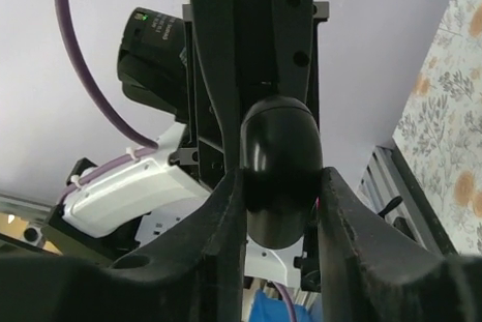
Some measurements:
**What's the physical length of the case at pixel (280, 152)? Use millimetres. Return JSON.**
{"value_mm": 49}

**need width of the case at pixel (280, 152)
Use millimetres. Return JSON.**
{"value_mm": 22}

